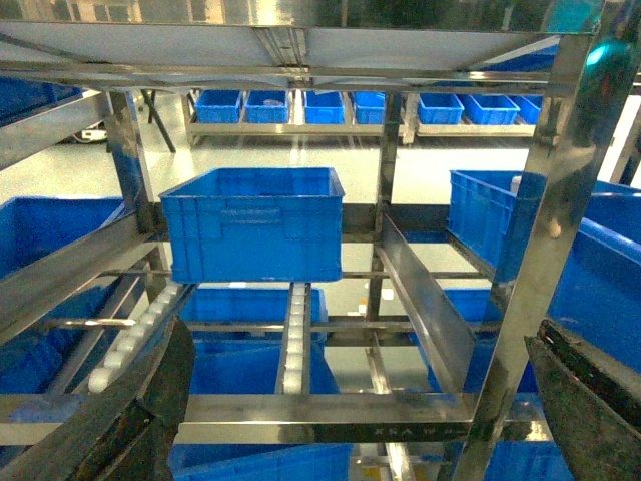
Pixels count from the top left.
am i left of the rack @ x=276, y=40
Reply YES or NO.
NO
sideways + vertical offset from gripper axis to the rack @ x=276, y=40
0.051 m left, 0.050 m up.
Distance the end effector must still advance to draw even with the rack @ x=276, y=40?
Approx. 0.296 m.
